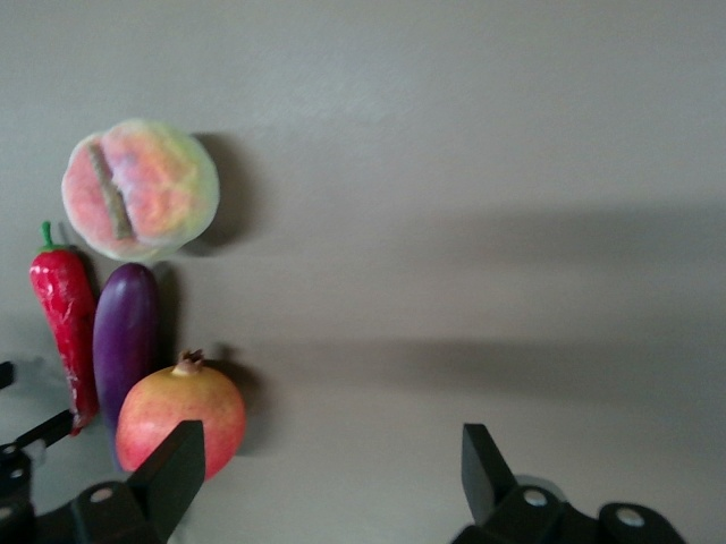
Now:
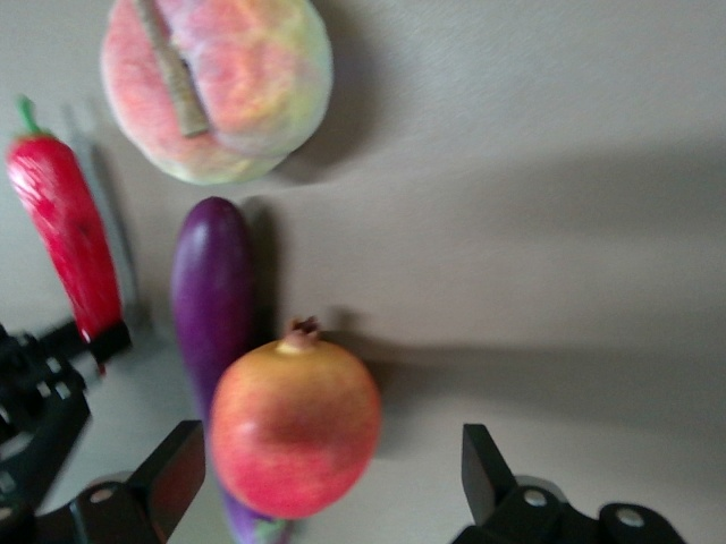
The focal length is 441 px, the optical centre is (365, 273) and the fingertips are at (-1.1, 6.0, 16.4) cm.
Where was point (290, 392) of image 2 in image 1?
[176, 401]
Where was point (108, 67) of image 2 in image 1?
[66, 189]
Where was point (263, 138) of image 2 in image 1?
[168, 240]
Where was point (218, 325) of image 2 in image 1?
[129, 353]
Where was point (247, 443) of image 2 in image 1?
[142, 436]
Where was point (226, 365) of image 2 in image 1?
[134, 382]
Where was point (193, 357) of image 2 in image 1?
[108, 376]
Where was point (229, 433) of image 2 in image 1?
[130, 430]
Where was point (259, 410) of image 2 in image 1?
[153, 414]
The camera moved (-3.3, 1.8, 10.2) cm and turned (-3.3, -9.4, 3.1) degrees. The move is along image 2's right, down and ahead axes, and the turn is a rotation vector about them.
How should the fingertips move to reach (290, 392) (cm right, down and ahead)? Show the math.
Match in image 1: (176, 401)
Lens distortion: small
Corrected for the turn = (176, 401) rotated by (3.3, 9.4, -3.1) degrees = (265, 375)
Disparity in x = 265 − 290 = -25 px
Pixels from centre = 265 − 365 = -100 px
Depth = (focal length × move right − pixels from centre × move ahead) ÷ disparity = (441 × (-3.3) − (-100) × 10.2) ÷ (-25) = (-1455.3 − (-1020)) ÷ (-25) = -435.3 ÷ (-25) = 17.4 cm
Right of the camera = (x − centre x) × depth ÷ focal length = (290 − 365) × 17.4 ÷ 441 = -3.0 cm
Down from the camera = (y − centre y) × depth ÷ focal length = (392 − 273) × 17.4 ÷ 441 = 4.7 cm
From the fingertips = (right, down, depth) − fingertips = (-3.0, 4.7, 17.4) − (-1.1, 6.0, 16.4) = (-1.9, -1.3, 1.0) cm
Between the fingers? maybe
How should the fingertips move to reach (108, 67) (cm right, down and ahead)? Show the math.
Match in image 1: (66, 189)
Lens distortion: small
Corrected for the turn = (66, 189) rotated by (3.3, 9.4, -3.1) degrees = (155, 184)
Disparity in y = 184 − 67 = 117 px
Pixels from centre = 184 − 273 = -89 px
Depth = (focal length × move down − pixels from centre × move ahead) ÷ disparity = (441 × 1.8 − (-89) × 10.2) ÷ 117 = (793.8 − (-907.8)) ÷ 117 = 1701.6 ÷ 117 = 14.5 cm
Right of the camera ≈ -8.6 cm
Down from the camera ≈ -6.9 cm
From the fingertips = (right, down, depth) − fingertips = (-8.6, -6.9, 14.5) − (-1.1, 6.0, 16.4) = (-7.5, -12.9, -1.9) cm
Between the fingers? no
